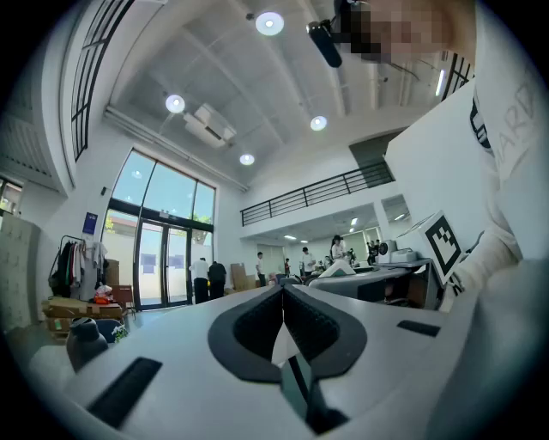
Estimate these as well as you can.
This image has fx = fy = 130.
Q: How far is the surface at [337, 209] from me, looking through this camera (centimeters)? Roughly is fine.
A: I'd estimate 399 cm.
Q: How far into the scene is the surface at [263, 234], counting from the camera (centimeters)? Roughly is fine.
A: 541 cm from the camera.
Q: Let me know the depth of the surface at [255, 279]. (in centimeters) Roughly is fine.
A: Looks like 498 cm.
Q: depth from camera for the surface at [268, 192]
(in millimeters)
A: About 5432 mm from the camera.
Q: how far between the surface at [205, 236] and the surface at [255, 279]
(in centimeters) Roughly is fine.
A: Approximately 258 cm.
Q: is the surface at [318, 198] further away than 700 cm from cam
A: No.
